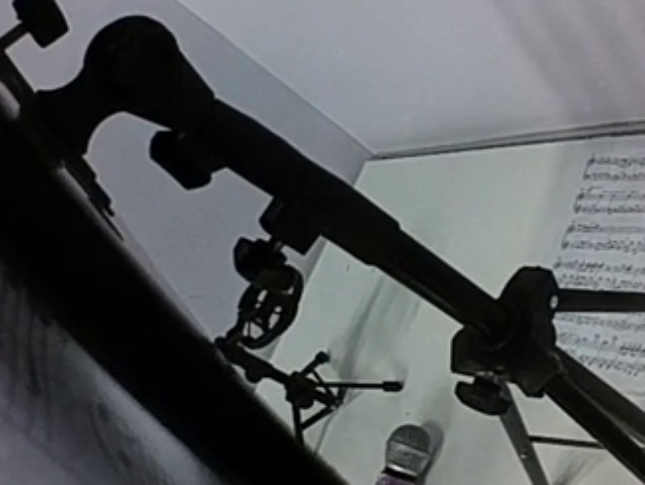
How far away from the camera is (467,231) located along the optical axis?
33.60 inches

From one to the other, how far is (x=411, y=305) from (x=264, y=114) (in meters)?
0.401

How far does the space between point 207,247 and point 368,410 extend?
1.181ft

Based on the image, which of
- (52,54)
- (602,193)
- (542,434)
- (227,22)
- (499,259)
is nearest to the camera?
(542,434)

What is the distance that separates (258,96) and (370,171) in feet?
0.721

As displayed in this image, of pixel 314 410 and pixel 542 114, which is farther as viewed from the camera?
pixel 314 410

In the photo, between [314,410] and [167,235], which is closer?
[314,410]

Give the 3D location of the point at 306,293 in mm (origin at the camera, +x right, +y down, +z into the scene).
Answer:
(-25, 80, 1073)

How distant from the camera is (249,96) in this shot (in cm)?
104.8

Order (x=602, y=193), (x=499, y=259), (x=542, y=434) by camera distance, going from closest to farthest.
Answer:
1. (x=542, y=434)
2. (x=602, y=193)
3. (x=499, y=259)

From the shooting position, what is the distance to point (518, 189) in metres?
0.816

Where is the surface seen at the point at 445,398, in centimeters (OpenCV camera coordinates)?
(13.6, 17.4, 73.7)

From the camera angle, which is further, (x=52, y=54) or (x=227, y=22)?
(x=227, y=22)

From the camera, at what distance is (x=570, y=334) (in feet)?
2.128

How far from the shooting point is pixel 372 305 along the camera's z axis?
0.930 meters

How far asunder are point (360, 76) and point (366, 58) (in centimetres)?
5.0

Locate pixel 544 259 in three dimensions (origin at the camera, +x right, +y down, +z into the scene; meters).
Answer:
(0.245, 0.019, 0.727)

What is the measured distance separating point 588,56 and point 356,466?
539 mm

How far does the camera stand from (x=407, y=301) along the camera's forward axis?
87.0 centimetres

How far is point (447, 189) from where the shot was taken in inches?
36.50

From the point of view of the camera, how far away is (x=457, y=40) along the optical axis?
768mm

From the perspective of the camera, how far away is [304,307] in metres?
1.058

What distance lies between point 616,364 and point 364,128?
625 mm
